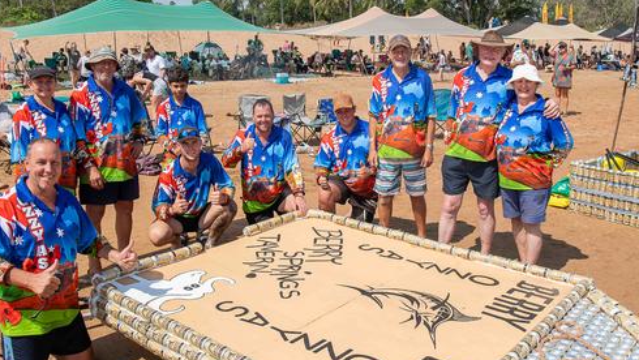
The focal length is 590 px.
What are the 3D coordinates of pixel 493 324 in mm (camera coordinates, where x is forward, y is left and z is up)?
(3161, -934, -774)

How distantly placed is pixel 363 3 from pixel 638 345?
178 ft

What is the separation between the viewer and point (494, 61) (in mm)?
4404

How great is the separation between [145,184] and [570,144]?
583 cm

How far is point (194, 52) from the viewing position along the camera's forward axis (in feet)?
82.3

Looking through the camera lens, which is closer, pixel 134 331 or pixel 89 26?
pixel 134 331

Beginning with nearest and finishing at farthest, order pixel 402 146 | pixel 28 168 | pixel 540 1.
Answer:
pixel 28 168 → pixel 402 146 → pixel 540 1

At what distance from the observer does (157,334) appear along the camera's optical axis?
126 inches

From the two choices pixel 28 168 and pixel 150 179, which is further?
pixel 150 179

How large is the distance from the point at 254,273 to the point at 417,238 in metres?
1.28

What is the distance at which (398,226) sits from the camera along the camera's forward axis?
6.19m

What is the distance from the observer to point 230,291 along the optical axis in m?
3.61

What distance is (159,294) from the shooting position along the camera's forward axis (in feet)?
11.8

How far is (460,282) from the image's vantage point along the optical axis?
12.1 ft

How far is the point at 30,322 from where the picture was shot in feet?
10.3

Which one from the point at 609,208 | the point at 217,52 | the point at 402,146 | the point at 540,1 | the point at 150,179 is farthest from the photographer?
the point at 540,1

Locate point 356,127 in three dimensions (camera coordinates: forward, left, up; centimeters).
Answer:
(530, -33, 47)

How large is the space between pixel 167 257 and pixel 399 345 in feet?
6.04

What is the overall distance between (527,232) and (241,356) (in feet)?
8.35

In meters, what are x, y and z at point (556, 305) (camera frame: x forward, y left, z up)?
(3.35, -1.34, -0.71)

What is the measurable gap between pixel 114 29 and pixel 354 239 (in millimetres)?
11678

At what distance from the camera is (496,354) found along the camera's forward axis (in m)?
2.87

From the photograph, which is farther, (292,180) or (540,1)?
(540,1)
